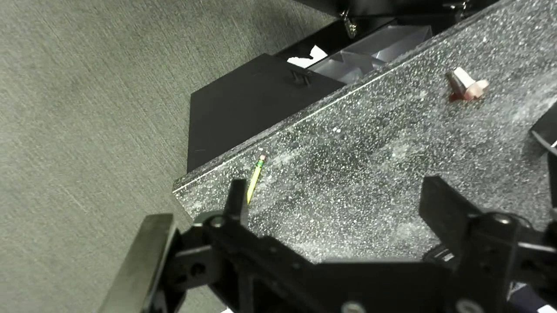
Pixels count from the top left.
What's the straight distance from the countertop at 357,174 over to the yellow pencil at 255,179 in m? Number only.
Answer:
0.164
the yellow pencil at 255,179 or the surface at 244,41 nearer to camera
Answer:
yellow pencil at 255,179
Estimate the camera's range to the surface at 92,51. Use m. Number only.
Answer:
1.105
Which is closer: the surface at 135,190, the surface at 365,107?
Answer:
surface at 365,107
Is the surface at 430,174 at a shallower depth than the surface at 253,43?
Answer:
Yes.
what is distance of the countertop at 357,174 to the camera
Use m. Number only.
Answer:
0.507
